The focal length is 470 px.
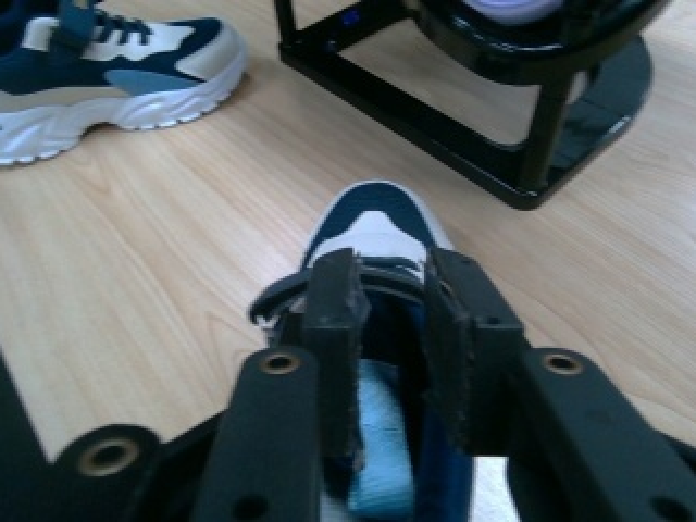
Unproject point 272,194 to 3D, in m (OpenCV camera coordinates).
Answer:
(-0.050, -0.045, 0.320)

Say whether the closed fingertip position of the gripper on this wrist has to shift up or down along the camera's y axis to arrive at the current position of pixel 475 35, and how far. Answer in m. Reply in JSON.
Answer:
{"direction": "up", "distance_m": 0.115}

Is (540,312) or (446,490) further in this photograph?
(540,312)

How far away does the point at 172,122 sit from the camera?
0.373 metres

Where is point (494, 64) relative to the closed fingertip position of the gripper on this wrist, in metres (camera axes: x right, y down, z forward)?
(0.061, -0.101, 0.114)

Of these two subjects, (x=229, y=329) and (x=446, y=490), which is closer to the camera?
(x=446, y=490)

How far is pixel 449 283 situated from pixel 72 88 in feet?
1.163

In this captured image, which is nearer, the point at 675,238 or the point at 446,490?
the point at 446,490

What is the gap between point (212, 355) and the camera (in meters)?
0.252

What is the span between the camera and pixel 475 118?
0.348 m

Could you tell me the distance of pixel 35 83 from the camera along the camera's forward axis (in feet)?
1.074

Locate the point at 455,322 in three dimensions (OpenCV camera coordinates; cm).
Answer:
(1.8, 1.1, 8.0)

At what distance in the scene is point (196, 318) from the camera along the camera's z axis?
267mm

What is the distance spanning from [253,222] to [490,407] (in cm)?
24.9

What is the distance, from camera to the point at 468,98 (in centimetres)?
36.2

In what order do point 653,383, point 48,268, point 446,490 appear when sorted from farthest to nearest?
point 48,268 → point 653,383 → point 446,490

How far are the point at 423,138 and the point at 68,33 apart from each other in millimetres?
246

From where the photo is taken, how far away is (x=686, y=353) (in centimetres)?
23.0

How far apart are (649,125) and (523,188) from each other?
0.406 feet

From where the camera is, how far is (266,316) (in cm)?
16.1

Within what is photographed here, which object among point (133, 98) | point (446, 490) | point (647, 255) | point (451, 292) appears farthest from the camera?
point (133, 98)

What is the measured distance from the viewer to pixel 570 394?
0.206ft

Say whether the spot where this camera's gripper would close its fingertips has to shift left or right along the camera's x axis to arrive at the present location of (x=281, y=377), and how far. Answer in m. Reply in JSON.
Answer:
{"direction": "left", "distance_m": 0.019}

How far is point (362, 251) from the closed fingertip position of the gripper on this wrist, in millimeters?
98

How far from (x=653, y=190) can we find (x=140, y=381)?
1.055 feet

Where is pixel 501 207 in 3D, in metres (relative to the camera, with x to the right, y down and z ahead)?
(0.096, -0.033, 0.295)

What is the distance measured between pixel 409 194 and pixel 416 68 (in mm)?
196
